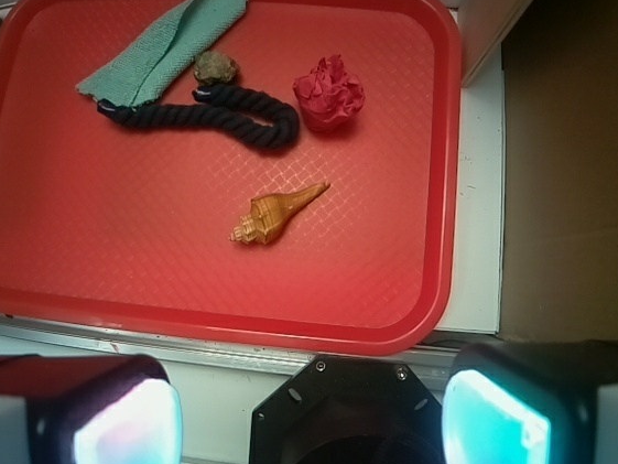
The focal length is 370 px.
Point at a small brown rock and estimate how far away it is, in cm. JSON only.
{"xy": [216, 66], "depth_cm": 28.3}
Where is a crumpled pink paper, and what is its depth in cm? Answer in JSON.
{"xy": [327, 92], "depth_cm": 25.9}
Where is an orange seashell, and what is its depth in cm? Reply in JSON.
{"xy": [277, 212], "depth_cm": 27.3}
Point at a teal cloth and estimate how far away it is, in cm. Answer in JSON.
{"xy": [170, 43], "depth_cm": 30.4}
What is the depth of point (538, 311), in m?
0.241
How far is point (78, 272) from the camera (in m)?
0.296
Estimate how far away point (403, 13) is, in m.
0.307
